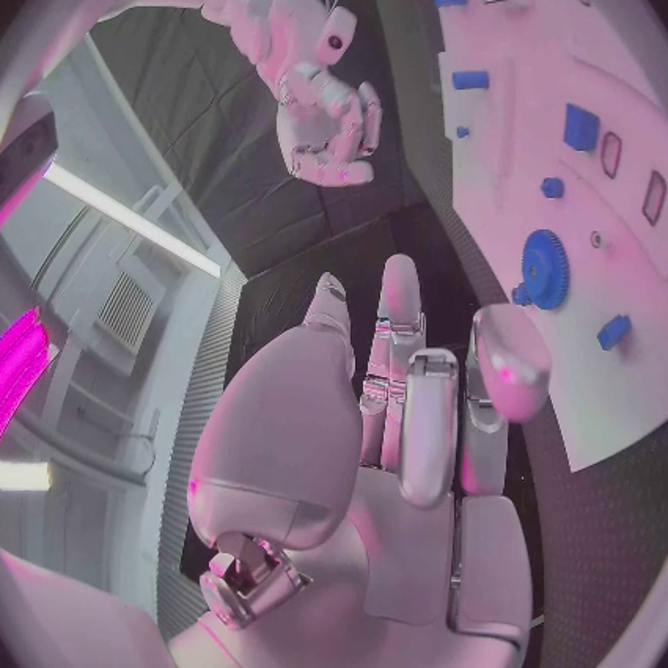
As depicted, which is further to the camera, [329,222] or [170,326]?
[170,326]

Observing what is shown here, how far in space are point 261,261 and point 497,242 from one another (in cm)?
129.8

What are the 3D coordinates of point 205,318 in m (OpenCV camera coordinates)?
(-0.995, -0.103, 1.476)

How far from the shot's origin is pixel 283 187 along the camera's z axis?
1.025m

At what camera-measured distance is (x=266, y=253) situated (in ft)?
4.153

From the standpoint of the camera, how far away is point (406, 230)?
102.3cm

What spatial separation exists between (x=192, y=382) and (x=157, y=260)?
1.409m

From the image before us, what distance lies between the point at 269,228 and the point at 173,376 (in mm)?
1139

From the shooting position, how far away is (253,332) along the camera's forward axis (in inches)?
43.32

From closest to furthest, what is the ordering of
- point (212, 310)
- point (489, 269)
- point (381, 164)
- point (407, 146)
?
point (489, 269) < point (407, 146) < point (381, 164) < point (212, 310)

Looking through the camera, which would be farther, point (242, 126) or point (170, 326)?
point (170, 326)

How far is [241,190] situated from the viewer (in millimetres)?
1010

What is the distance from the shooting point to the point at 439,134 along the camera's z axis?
297 millimetres

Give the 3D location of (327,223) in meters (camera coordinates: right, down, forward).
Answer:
(-0.038, -0.506, 1.167)

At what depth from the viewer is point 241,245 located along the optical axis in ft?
4.009

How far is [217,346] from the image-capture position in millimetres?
1260

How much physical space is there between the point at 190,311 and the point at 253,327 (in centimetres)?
97.9
